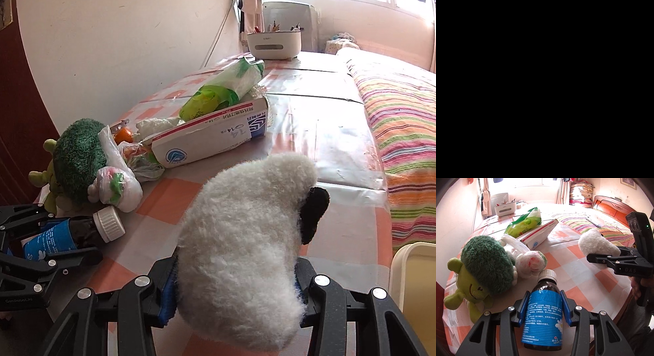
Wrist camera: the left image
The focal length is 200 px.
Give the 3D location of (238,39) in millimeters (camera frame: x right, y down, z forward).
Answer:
(139, -1097, 1341)

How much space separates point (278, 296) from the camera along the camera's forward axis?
56 millimetres

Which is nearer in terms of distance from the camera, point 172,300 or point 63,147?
point 172,300

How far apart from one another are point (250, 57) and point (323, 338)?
0.931 metres

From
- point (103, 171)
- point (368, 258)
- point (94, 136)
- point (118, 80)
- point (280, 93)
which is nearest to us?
point (368, 258)

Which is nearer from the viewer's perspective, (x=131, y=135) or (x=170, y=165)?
(x=170, y=165)

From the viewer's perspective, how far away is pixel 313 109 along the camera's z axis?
29.4 centimetres

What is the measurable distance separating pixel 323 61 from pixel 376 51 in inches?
79.06

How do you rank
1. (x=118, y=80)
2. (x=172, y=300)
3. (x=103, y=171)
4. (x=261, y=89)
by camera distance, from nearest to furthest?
(x=172, y=300) → (x=103, y=171) → (x=261, y=89) → (x=118, y=80)

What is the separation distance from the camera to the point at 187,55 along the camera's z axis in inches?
36.36

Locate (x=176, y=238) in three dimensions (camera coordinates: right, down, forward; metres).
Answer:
(-0.036, 0.051, 0.166)

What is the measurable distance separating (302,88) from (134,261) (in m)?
0.428

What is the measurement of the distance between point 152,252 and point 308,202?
13.4 cm

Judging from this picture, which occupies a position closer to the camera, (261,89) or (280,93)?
(261,89)

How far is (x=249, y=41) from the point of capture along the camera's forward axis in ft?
2.145

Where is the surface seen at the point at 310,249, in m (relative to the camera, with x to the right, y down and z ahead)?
(0.067, 0.051, 0.130)

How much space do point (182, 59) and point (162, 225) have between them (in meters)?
0.984

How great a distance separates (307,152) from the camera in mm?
215

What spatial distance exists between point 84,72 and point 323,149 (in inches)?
28.36

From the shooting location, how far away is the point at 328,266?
116 mm

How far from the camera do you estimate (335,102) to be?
306 millimetres

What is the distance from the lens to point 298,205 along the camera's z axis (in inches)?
3.20

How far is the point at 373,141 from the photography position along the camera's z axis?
0.681ft
